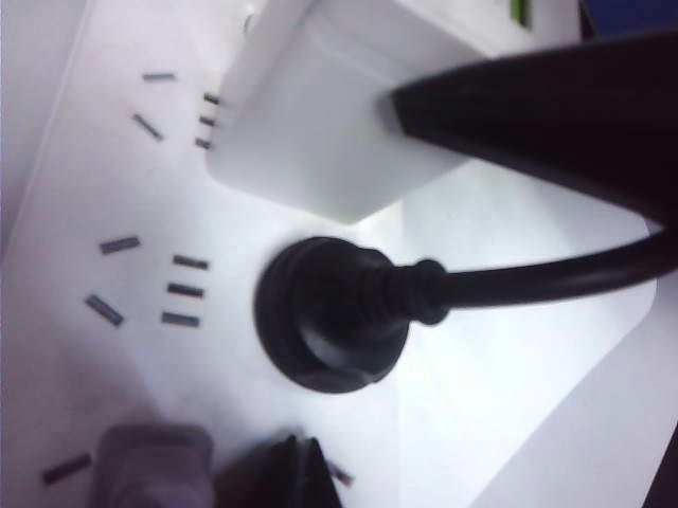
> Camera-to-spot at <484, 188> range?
Close to 20.1cm.
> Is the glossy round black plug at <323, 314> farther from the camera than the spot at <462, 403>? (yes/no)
no
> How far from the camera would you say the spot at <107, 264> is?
The spot at <107, 264> sits about 9.4cm away.
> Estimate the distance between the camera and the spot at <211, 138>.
It's 11.2cm away.
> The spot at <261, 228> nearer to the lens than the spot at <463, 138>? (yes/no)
no
